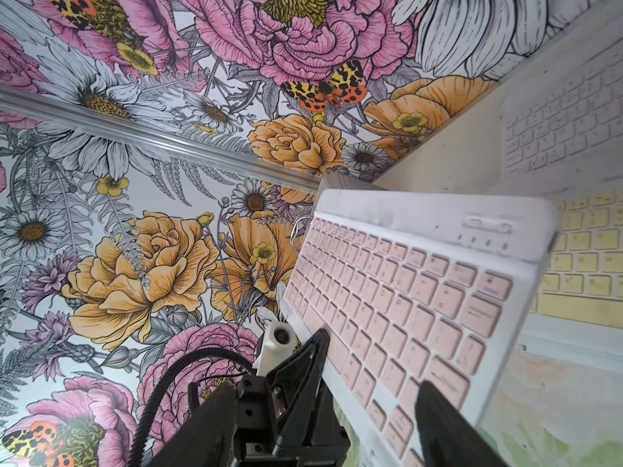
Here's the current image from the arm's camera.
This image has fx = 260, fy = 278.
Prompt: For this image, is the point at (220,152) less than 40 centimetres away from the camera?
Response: Nope.

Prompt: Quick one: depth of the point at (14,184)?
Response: 0.642 metres.

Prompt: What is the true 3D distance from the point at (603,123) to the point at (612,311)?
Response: 0.163 metres.

